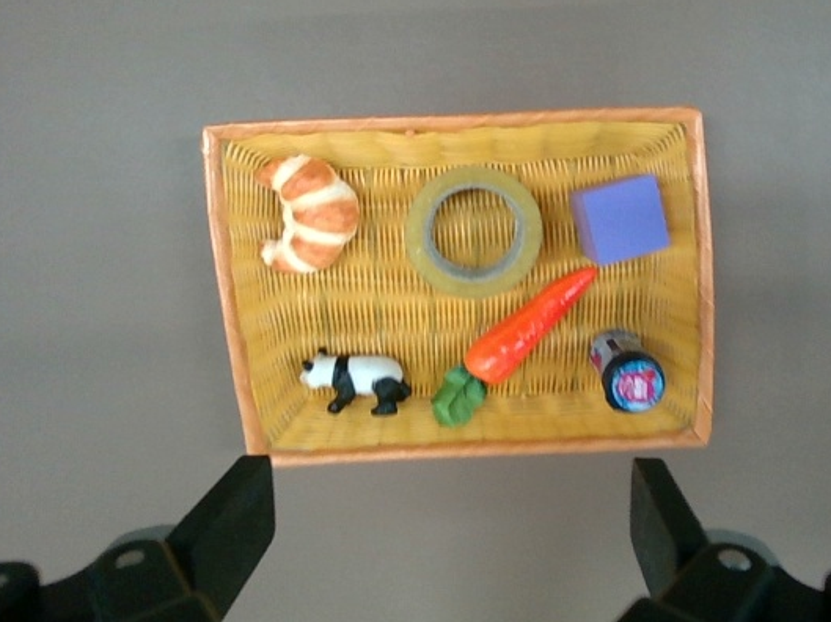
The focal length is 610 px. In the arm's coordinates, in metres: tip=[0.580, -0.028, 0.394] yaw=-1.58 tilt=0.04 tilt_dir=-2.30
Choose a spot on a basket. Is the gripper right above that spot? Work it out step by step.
Basket: at (365, 305)
Going straight down, the gripper lands at: (466, 292)
Gap right in the picture ~ -0.094 m
Gap up in the picture ~ -0.017 m
Picture right, in the arm's axes = (cos(yaw), sin(yaw)) = (cos(-1.58), sin(-1.58)) = (-0.009, -1.000)
Picture up, in the arm's axes = (-sin(yaw), cos(yaw)) = (1.000, -0.009)
Move = gap right * picture right + gap up * picture up = -0.094 * (-0.009, -1.000) + (-0.017) * (1.000, -0.009) = (-0.016, 0.094) m
Target = tip + move = (0.580, -0.028) + (-0.016, 0.094) = (0.564, 0.066) m
Distance to move = sqrt((-0.016)**2 + 0.094**2) = 0.095 m
Lined up (within 0.02 m)? 0.095 >= 0.02, so no
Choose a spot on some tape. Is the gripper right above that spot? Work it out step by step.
Tape: at (470, 281)
Going straight down, the gripper lands at: (466, 292)
Gap right in the picture ~ 0.003 m
Gap up in the picture ~ 0.008 m
Picture right, in the arm's axes = (cos(yaw), sin(yaw)) = (cos(-1.58), sin(-1.58)) = (-0.009, -1.000)
Picture up, in the arm's axes = (-sin(yaw), cos(yaw)) = (1.000, -0.009)
Move = gap right * picture right + gap up * picture up = 0.003 * (-0.009, -1.000) + 0.008 * (1.000, -0.009) = (0.008, -0.003) m
Target = tip + move = (0.580, -0.028) + (0.008, -0.003) = (0.588, -0.031) m
Distance to move = sqrt(0.008**2 + (-0.003)**2) = 0.009 m
Lined up (within 0.02 m)? 0.009 < 0.02, so yes
